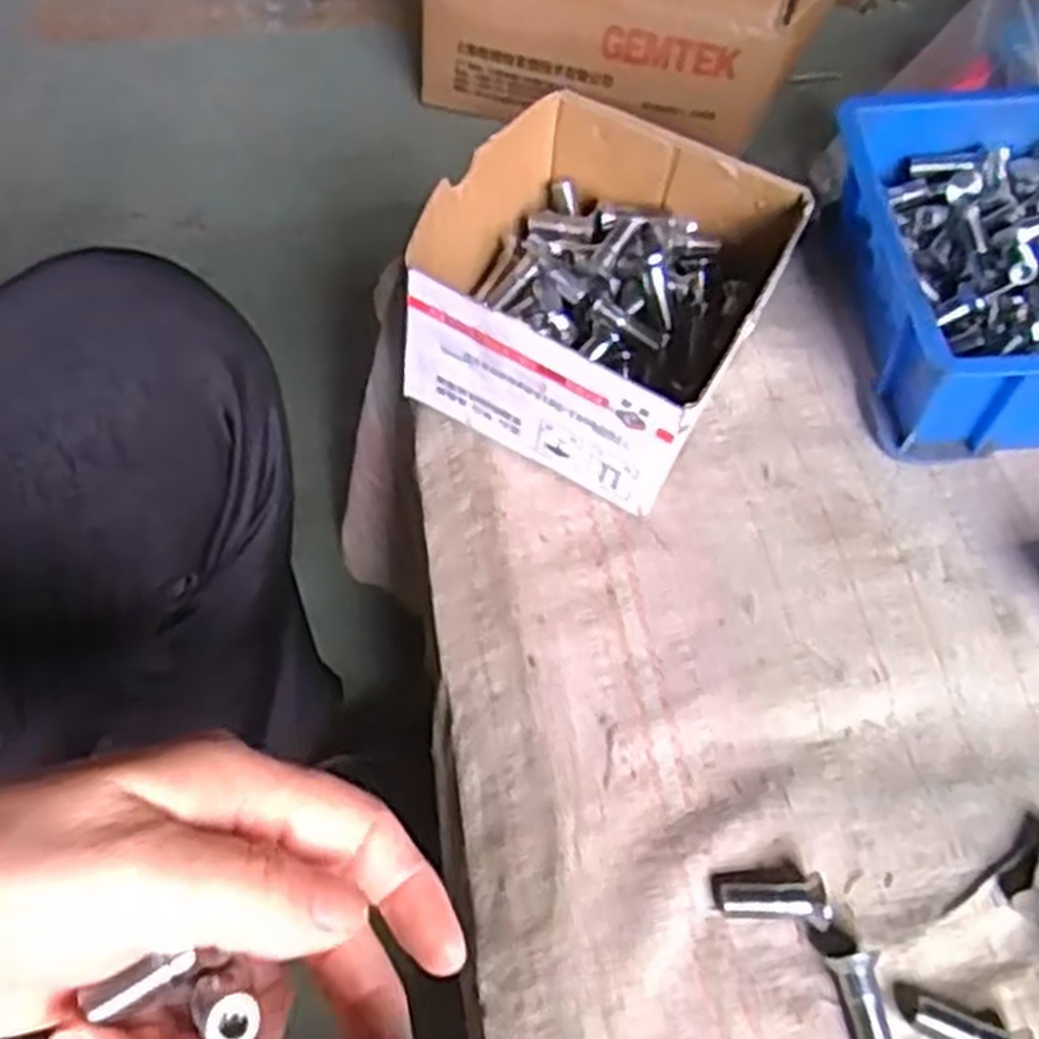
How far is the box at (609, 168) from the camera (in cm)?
47.0
